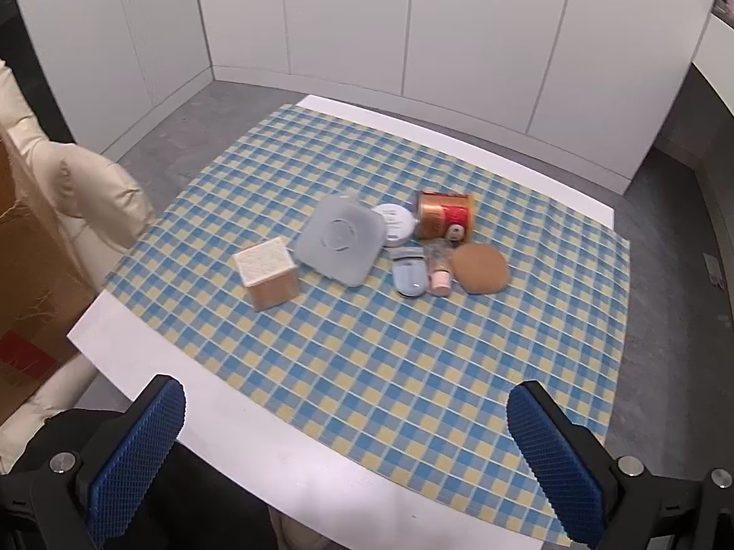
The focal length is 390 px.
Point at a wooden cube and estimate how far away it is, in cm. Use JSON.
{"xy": [266, 273], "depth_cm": 34.9}
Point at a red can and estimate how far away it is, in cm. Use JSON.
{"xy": [444, 213], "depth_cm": 39.6}
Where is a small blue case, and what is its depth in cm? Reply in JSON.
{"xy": [409, 276], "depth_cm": 39.1}
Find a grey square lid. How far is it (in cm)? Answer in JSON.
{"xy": [341, 239], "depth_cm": 38.8}
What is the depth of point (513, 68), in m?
1.01
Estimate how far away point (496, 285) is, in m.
0.39
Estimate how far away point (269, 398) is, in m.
0.33
